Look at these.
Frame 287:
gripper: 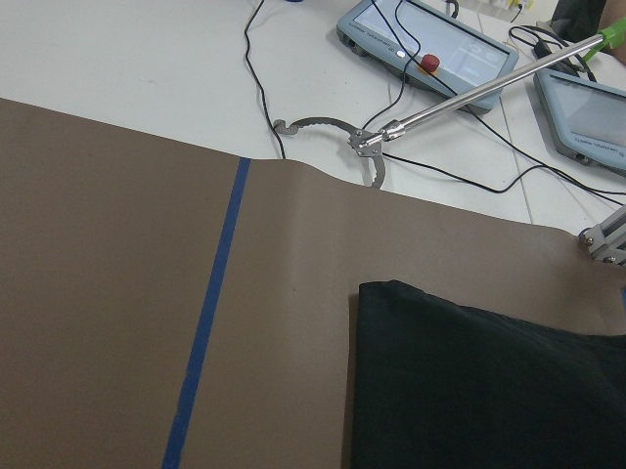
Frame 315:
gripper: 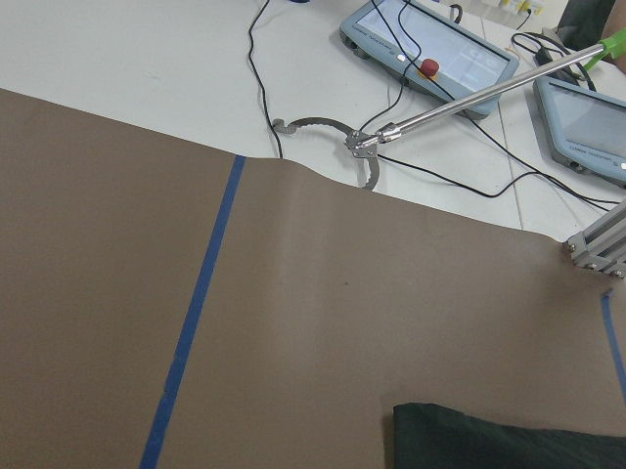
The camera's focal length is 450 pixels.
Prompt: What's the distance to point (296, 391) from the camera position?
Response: About 34.0cm

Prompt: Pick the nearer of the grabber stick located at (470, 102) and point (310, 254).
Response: Point (310, 254)

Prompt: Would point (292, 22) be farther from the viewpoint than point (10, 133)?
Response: Yep

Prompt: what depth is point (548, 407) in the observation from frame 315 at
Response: About 38.9cm

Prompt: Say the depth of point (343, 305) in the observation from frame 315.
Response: About 39.1cm

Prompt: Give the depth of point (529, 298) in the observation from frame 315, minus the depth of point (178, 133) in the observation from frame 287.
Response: -12.3cm

